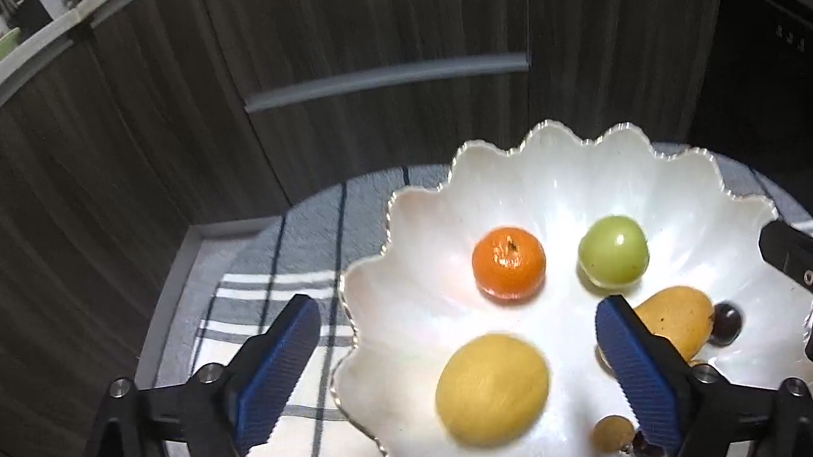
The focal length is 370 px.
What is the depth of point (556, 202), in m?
0.266
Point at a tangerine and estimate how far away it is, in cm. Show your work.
Pixel: (509, 256)
Edge pixels: (472, 263), (545, 263)
Size in the image = 545 - 472 = 73 px
Actual size ≈ 4.6 cm
Depth = focal length × actual size / size in the image = 370 × 4.6 / 73 = 23.3 cm
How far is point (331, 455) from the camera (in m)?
0.172
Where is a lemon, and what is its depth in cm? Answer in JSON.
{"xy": [493, 385], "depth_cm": 15.5}
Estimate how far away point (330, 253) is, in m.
0.288
